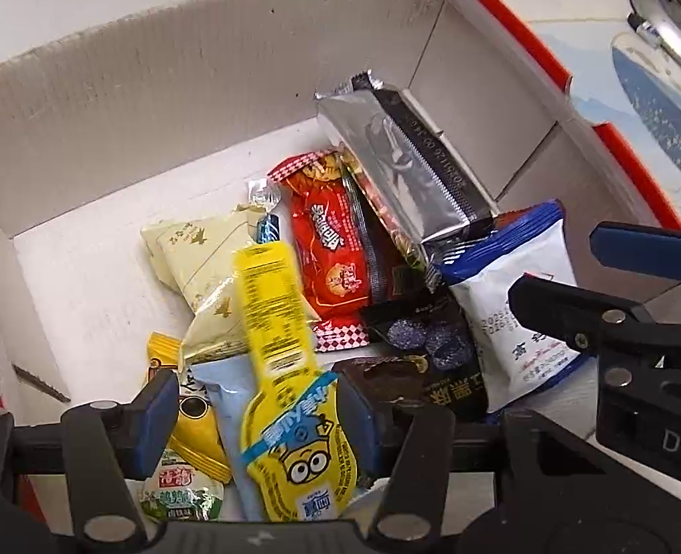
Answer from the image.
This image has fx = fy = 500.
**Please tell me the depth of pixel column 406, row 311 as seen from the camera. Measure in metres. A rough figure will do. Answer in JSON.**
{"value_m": 0.23}

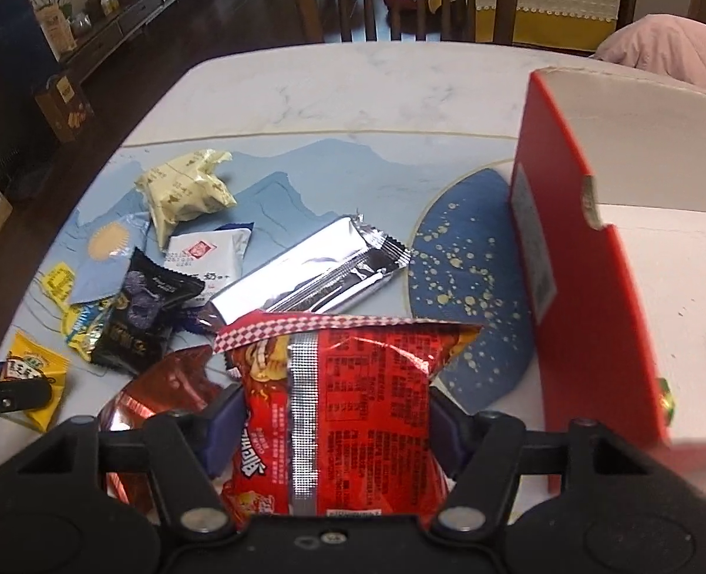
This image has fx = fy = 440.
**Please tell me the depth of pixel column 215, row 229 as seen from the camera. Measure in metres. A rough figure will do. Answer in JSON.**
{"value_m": 0.30}

